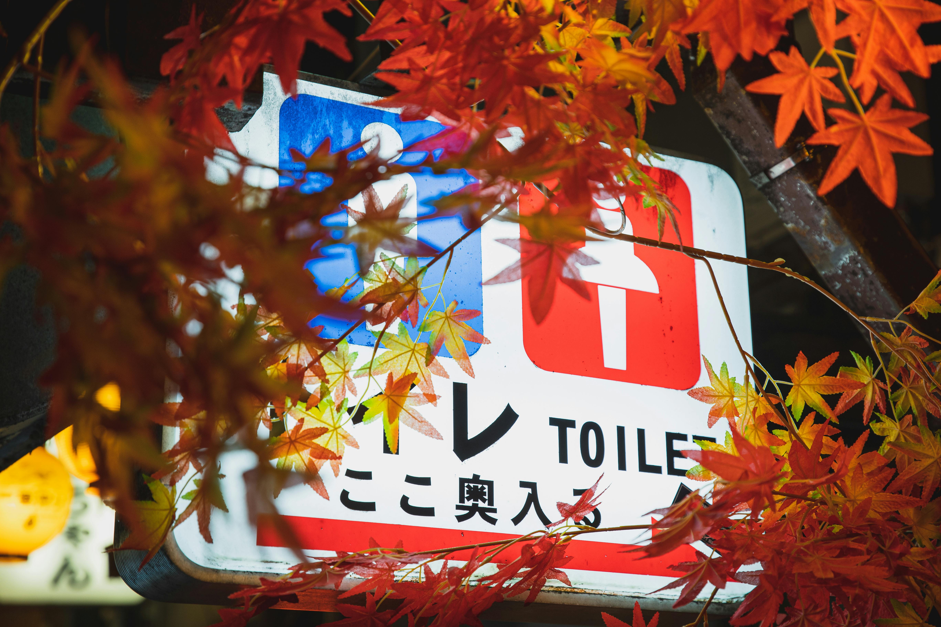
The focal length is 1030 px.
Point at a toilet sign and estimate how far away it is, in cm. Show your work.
Pixel: (518, 379)
Endpoints: (165, 440), (748, 336)
Apparent span = √((748 − 165)² + (440 − 336)²) = 592 px
Actual span ≈ 56.0 cm
Depth = focal length × actual span / apparent span = 1030 × 56.0 / 592 = 97.4 cm
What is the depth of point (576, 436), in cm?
98.3
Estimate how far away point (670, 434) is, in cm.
102.5
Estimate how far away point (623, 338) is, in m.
1.044
